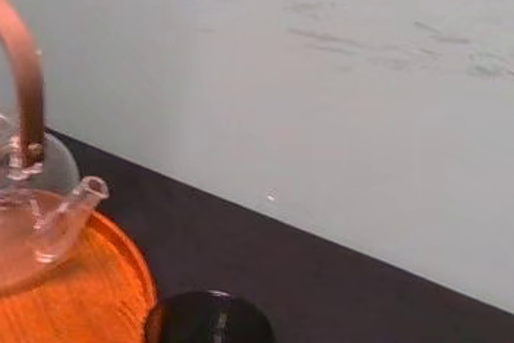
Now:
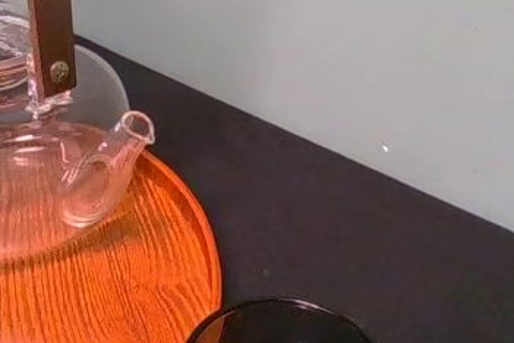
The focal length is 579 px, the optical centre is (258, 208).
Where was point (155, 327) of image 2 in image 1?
[110, 330]
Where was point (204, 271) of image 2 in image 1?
[141, 292]
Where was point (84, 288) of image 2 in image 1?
[51, 307]
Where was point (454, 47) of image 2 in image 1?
[314, 122]
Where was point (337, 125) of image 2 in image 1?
[234, 181]
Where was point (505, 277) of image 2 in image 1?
[359, 284]
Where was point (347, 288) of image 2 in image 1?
[246, 297]
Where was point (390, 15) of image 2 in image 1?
[268, 99]
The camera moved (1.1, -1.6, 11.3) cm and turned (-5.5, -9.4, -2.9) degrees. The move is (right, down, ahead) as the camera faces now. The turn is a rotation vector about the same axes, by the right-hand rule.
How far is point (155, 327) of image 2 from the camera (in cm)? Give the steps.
Same point in image 1: (110, 330)
Lens distortion: small
With the camera's turn undone = (110, 330) rotated by (5.5, 9.4, 2.9) degrees = (205, 265)
Shift in y = 265 - 327 = -62 px
Pixels from centre = 265 - 208 = 57 px
Depth = (focal length * move down - pixels from centre * move ahead) / shift = (579 * (-1.6) - 57 * 11.3) / (-62) = (-926.4 - 644.1) / (-62) = -1570.5 / (-62) = 25.3 cm
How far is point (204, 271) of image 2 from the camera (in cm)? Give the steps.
Same point in image 1: (141, 292)
Lens distortion: small
With the camera's turn undone = (141, 292) rotated by (5.5, 9.4, 2.9) degrees = (236, 231)
Shift in y = 231 - 271 = -40 px
Pixels from centre = 231 - 208 = 23 px
Depth = (focal length * move down - pixels from centre * move ahead) / shift = (579 * (-1.6) - 23 * 11.3) / (-40) = (-926.4 - 259.9) / (-40) = -1186.3 / (-40) = 29.7 cm
